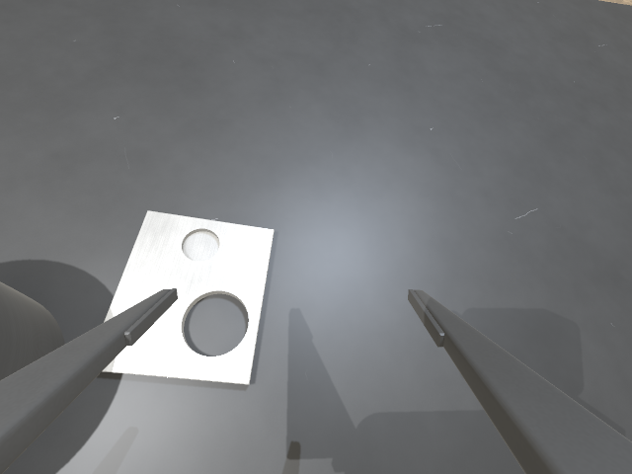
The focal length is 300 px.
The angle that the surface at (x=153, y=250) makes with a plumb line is 90°.
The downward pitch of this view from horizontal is 62°.
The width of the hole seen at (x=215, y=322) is 2 inches.
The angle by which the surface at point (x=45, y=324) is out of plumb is 4°.
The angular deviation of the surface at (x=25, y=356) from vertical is 3°.
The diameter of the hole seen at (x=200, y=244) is 1 inch.
